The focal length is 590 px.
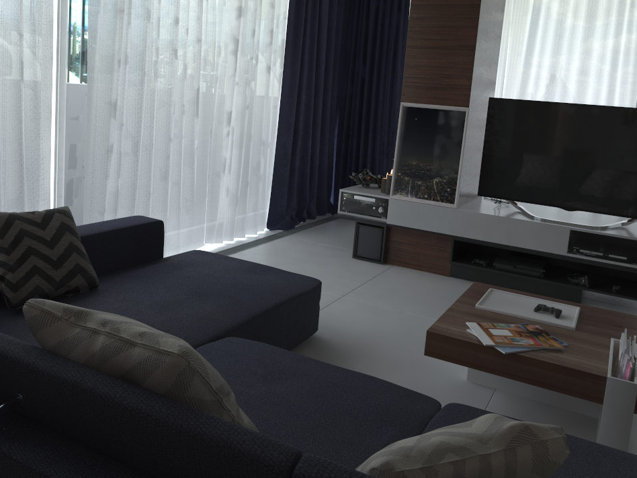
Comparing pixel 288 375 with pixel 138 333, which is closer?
pixel 138 333

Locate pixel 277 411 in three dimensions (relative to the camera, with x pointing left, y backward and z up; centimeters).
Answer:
(11, -171, -47)

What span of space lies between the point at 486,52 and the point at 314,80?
169 centimetres

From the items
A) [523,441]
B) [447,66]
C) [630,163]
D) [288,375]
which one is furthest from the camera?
[447,66]

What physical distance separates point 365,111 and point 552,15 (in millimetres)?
1903

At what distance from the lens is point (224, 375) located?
6.22ft

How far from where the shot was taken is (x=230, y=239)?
4.71m

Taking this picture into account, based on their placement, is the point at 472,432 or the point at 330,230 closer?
the point at 472,432

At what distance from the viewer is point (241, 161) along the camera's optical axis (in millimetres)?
4610

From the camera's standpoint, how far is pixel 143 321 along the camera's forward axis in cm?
220

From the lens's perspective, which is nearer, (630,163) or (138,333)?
(138,333)

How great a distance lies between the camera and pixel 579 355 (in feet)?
7.24

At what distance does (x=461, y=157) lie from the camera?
4.05 meters

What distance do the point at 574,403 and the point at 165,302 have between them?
1.72 m

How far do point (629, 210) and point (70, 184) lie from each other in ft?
11.4

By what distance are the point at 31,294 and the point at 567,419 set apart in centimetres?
213

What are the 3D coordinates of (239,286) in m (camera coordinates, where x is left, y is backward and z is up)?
(0.36, -2.72, -0.21)

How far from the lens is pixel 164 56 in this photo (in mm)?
3703

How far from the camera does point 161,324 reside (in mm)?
2204

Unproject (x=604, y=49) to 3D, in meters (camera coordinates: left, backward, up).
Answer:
(-2.41, -4.84, 1.59)

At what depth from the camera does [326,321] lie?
10.8 feet

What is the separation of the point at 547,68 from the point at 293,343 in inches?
147

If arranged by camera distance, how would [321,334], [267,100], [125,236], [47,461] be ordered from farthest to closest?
[267,100] > [321,334] > [125,236] > [47,461]
